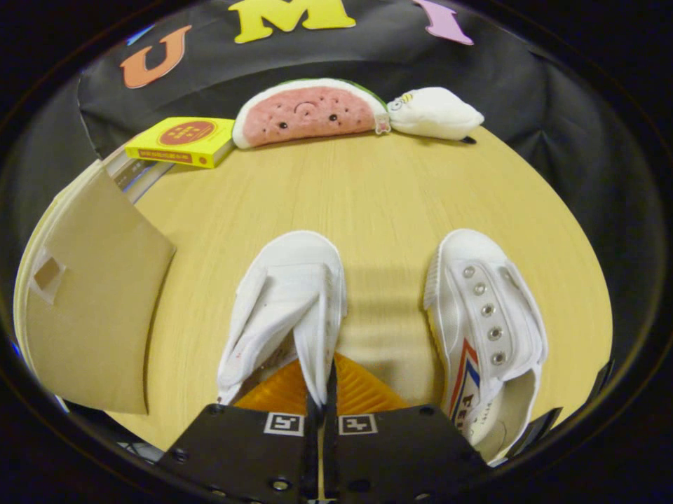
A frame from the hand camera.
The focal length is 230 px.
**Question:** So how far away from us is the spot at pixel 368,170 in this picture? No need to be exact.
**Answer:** 32 cm

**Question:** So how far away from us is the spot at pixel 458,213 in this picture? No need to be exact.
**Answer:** 25 cm

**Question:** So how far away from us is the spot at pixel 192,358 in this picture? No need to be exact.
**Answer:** 15 cm

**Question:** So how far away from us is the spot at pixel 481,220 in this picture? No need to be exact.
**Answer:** 24 cm

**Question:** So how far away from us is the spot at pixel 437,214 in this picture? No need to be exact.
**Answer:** 25 cm

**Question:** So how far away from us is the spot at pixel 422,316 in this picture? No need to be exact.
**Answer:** 17 cm

